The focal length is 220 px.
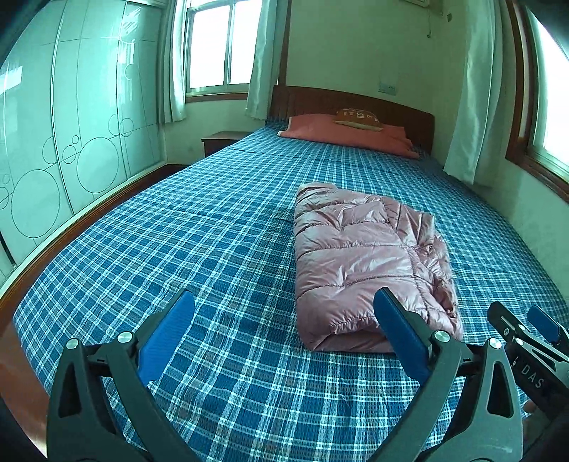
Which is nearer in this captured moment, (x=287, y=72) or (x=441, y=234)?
(x=441, y=234)

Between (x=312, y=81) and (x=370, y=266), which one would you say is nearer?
(x=370, y=266)

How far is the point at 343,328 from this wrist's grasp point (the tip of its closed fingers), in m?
0.129

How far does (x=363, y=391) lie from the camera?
0.202 metres

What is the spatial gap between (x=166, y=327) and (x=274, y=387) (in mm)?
190

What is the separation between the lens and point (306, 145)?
129.9 centimetres

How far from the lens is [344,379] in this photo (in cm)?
21.9

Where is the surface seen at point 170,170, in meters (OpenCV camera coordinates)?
(-1.640, -0.884, 2.722)

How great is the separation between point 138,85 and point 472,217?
10.694ft

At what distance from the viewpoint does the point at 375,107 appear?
5.748ft

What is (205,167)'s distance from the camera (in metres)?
0.827

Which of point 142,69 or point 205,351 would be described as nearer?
point 205,351

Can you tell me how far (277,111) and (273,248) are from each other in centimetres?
207.7

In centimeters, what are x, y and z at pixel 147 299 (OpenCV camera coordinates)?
(-21.8, 10.5, 28.7)

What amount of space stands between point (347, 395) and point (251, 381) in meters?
0.113

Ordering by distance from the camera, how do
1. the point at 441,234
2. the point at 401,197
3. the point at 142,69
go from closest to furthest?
1. the point at 441,234
2. the point at 401,197
3. the point at 142,69

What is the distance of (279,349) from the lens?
0.829 ft

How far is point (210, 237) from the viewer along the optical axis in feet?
1.439

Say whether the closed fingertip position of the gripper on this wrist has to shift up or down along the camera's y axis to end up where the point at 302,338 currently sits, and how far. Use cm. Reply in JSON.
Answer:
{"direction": "down", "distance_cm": 9.7}

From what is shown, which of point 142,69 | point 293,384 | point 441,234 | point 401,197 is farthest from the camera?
point 142,69

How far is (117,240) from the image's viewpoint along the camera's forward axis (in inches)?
15.50

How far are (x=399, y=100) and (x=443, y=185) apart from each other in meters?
1.380

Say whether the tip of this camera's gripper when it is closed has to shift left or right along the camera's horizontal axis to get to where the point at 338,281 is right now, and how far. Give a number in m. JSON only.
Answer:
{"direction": "right", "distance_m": 0.064}

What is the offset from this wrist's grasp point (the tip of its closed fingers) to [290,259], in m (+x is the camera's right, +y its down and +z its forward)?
(0.008, 0.014, 0.270)

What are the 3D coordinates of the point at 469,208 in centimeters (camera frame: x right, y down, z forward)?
(82.4, -11.2, 73.3)

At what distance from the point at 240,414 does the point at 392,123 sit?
2.302 m

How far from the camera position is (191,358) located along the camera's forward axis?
0.740ft
